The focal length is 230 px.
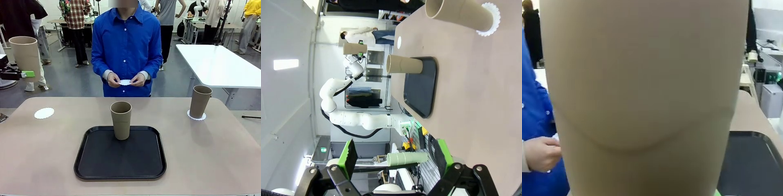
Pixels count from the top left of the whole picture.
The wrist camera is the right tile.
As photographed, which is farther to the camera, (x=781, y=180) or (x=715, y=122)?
(x=781, y=180)

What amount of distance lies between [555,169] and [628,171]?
706 millimetres

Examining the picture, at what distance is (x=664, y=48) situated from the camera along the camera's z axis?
0.186 feet

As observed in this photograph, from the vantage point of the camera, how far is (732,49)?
6.6 centimetres

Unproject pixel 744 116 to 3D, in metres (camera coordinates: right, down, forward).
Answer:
(0.360, 0.070, 0.864)

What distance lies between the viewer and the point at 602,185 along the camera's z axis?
0.072m

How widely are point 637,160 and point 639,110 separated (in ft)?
0.052

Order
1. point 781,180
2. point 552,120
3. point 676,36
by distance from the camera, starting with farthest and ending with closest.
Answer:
point 552,120, point 781,180, point 676,36

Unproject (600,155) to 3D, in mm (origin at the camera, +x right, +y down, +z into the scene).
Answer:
(-15, 17, 68)

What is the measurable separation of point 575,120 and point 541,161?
519 millimetres

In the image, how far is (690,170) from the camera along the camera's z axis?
7.3 cm

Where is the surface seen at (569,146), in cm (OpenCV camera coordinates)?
(-2.8, 1.6, 7.4)

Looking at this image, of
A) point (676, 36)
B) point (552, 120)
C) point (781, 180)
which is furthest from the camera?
point (552, 120)

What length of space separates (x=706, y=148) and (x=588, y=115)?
3.9cm

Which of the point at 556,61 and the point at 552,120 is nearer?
the point at 556,61

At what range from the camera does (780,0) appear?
6.551ft

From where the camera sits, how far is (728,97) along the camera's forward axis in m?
0.073

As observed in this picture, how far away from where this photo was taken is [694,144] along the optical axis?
70 millimetres

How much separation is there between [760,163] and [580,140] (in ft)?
2.046

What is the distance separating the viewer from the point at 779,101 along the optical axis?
1798 mm

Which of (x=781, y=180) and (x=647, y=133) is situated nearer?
(x=647, y=133)

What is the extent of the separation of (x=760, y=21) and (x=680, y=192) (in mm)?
2548

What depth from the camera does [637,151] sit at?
6.6 cm
